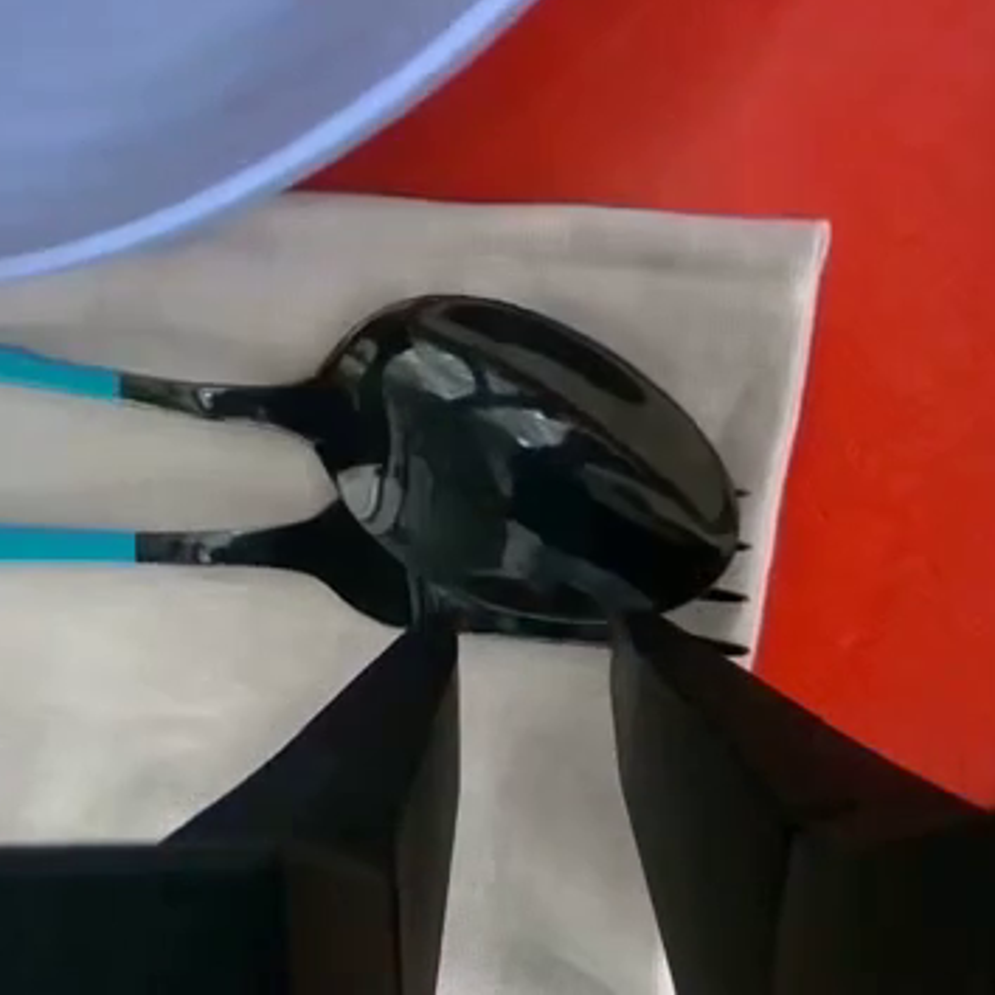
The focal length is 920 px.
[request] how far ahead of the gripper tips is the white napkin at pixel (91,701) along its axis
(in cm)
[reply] 3.3
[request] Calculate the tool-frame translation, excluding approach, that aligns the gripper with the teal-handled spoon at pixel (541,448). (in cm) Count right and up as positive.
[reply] 0.2, 1.9
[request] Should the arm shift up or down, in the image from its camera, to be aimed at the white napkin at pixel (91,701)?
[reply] down
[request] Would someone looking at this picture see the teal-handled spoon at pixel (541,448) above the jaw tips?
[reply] yes
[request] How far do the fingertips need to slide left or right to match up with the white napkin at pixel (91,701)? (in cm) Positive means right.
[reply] -6.9
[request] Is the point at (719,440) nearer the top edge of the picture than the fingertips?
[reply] yes
